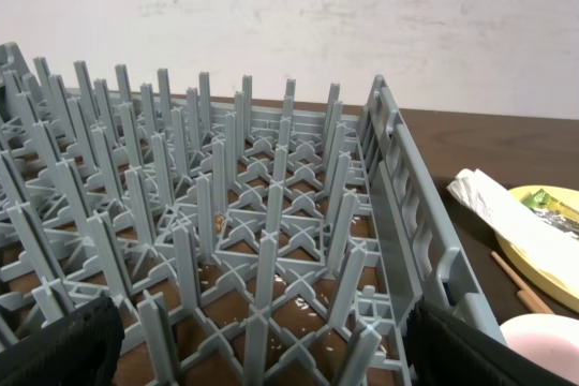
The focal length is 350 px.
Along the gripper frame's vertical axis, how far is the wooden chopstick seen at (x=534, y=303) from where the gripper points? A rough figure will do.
Go 13 centimeters down.
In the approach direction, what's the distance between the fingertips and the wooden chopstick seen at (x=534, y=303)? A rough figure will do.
Something like 14 centimeters.
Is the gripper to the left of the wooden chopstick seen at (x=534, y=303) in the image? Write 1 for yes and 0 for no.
1
